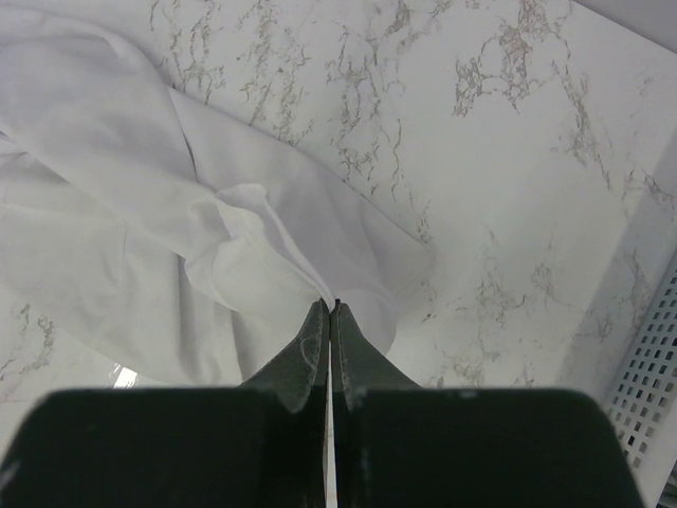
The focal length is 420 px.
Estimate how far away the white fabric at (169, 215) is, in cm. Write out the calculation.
True size ≈ 21.5 cm
Endpoints: (88, 343), (232, 119)
Size in pixels = √((232 − 88)² + (343 − 119)²) = 266 px
Distance = focal length × true size / size in pixels = 420 × 21.5 / 266 = 33.9 cm
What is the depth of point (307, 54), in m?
0.346
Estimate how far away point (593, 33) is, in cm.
35.2
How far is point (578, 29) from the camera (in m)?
0.352
